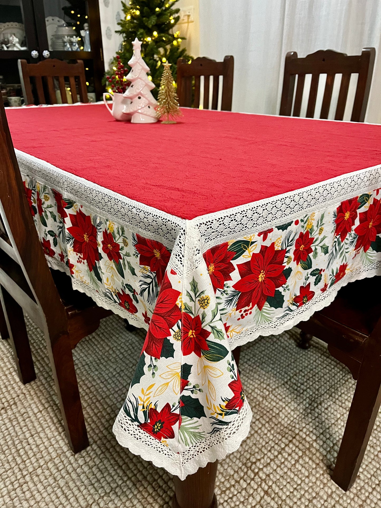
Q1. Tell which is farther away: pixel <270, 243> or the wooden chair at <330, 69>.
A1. The wooden chair at <330, 69>.

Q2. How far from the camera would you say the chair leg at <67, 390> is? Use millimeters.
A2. 1597 mm.

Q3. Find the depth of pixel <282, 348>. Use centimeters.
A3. 218.3 cm.

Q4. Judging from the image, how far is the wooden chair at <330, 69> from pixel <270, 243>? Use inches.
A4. 56.2 in.

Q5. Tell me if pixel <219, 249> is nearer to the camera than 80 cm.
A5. No.

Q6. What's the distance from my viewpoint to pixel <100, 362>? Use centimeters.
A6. 211.0 cm.

